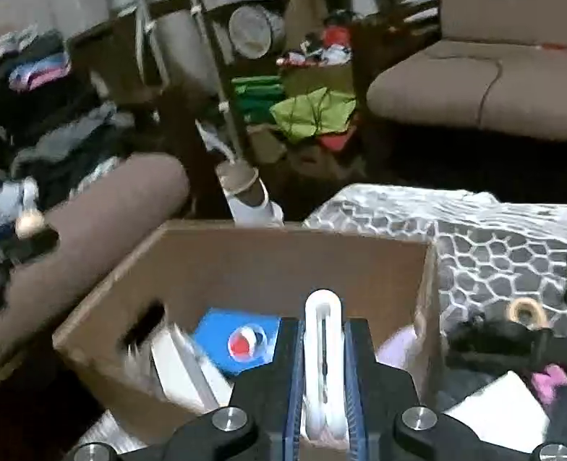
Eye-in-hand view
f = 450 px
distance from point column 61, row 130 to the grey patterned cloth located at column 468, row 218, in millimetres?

about 899 millimeters

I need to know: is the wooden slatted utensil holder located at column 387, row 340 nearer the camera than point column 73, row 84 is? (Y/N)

no wooden slatted utensil holder in view

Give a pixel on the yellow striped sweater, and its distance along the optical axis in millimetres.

yellow striped sweater not visible

